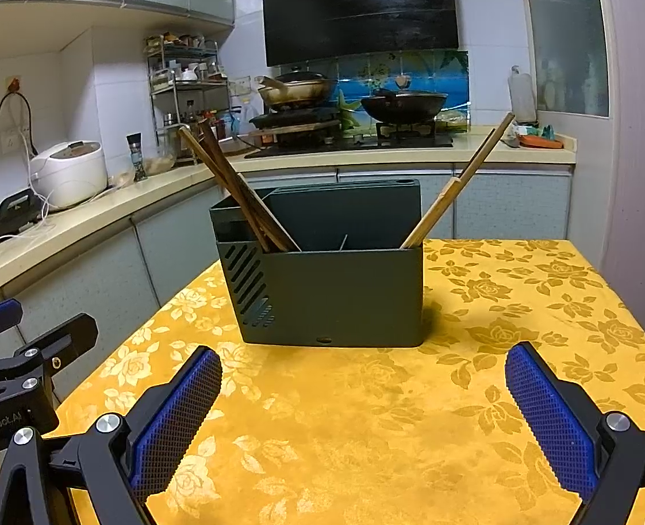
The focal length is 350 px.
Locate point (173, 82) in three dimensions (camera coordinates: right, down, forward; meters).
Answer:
(-0.631, -0.724, 1.232)

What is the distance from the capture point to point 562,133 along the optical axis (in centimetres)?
92.4

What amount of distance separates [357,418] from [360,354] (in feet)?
0.297

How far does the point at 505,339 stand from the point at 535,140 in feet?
2.874

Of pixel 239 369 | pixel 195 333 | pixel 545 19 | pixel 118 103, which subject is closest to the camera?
pixel 239 369

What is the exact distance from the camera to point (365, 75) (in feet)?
4.699

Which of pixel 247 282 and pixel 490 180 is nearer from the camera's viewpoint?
pixel 247 282

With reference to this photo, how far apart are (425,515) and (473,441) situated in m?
0.077

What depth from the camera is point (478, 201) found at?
3.262ft

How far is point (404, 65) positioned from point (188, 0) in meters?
1.018

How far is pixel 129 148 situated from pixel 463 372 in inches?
52.79

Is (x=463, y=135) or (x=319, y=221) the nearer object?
(x=319, y=221)

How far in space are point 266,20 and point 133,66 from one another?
626mm

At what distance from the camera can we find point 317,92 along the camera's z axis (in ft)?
4.064

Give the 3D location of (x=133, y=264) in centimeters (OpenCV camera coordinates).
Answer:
(-51.7, 0.9, 87.0)

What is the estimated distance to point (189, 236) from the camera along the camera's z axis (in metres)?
1.106

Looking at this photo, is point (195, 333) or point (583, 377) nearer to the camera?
point (583, 377)

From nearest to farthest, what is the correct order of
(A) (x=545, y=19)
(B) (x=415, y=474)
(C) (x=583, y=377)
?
(B) (x=415, y=474)
(C) (x=583, y=377)
(A) (x=545, y=19)

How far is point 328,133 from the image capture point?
1351mm

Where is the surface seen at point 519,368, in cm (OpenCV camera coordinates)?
(5.5, 3.1, 8.7)

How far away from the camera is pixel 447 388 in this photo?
298 mm

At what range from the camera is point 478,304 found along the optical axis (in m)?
0.414

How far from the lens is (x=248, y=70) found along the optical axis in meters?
1.577
